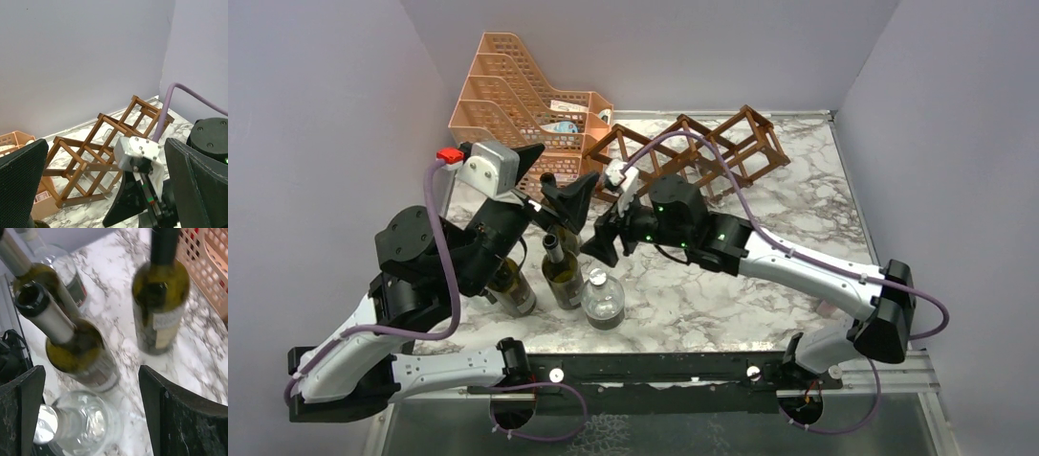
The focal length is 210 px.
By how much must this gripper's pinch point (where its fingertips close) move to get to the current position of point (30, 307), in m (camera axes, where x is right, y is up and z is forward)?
(-0.049, 0.047, 0.007)

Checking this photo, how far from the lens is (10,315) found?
0.517m

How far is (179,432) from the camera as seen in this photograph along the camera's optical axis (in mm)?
77

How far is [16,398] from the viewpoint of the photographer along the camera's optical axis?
9.4 centimetres

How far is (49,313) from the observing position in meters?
0.170

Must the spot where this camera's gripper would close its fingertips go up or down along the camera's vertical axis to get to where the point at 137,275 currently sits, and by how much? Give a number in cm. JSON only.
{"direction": "up", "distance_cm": 10.3}

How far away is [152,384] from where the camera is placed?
0.373 ft

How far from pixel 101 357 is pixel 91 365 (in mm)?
17

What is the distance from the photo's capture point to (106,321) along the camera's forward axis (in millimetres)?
469

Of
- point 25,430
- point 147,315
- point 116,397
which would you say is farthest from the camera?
point 116,397

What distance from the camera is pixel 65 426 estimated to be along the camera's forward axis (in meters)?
0.194

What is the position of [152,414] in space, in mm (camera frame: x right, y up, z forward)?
(21, -40, 115)

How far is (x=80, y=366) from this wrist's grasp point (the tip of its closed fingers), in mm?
98

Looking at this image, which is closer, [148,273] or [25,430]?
[25,430]

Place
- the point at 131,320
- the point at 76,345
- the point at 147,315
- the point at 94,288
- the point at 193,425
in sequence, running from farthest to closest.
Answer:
the point at 94,288 > the point at 131,320 > the point at 147,315 > the point at 76,345 > the point at 193,425

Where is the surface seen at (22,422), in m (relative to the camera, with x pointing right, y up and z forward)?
(-0.046, -0.041, 0.100)

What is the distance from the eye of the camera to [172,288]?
240 mm

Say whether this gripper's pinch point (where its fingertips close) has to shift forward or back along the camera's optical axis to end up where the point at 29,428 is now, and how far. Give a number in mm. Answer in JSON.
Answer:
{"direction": "back", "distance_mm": 36}

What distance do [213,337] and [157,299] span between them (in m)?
0.227

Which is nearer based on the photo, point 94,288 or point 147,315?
point 147,315

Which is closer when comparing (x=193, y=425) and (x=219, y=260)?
(x=193, y=425)

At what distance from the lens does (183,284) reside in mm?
245

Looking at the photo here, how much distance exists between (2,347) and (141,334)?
24.9cm

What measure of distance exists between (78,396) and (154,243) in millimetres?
201

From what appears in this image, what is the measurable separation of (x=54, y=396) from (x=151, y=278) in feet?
1.018

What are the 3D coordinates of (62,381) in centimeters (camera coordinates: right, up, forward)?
(-11.0, -8.5, 43.2)

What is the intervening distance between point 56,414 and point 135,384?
0.810 feet
